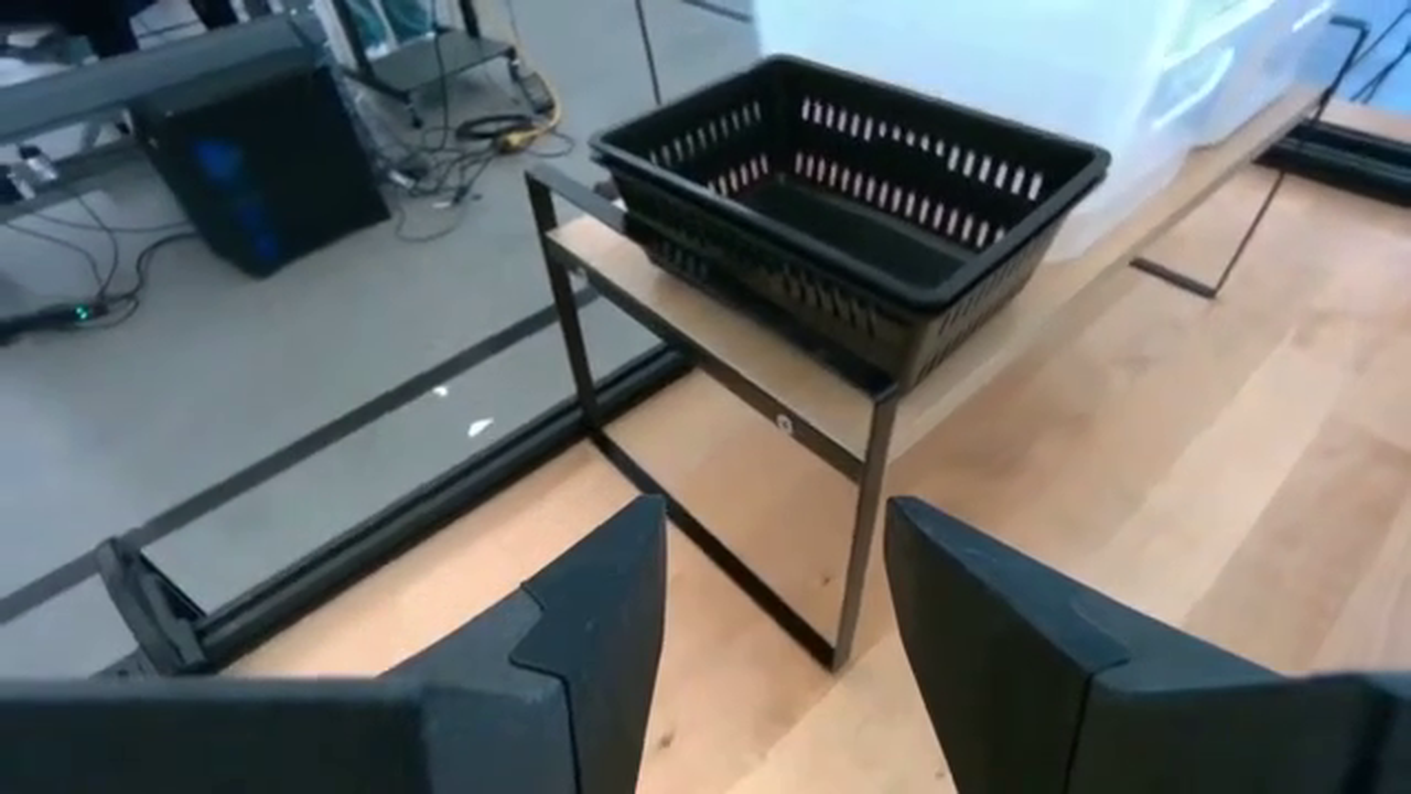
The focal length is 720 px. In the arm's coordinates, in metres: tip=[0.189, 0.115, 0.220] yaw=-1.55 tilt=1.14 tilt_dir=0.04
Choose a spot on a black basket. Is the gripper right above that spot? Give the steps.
Black basket: pixel (834, 197)
Spot straight below the gripper: below the image
Offset right in the image ~ 0.042 m
Offset up in the image ~ 0.230 m
Image right, in the arm's axes = (cos(yaw), sin(yaw)) = (cos(-1.55), sin(-1.55)) = (0.021, -1.000)
Image up, in the arm's axes = (-sin(yaw), cos(yaw)) = (1.000, 0.021)
Move = offset right * image right + offset up * image up = 0.042 * (0.021, -1.000) + 0.230 * (1.000, 0.021) = (0.231, -0.037) m
Target = tip + move = (0.189, 0.115) + (0.231, -0.037) = (0.420, 0.078) m
Length of the move = sqrt(0.231**2 + (-0.037)**2) = 0.234 m
Lined up (within 0.02 m)? 0.234 >= 0.02, so no
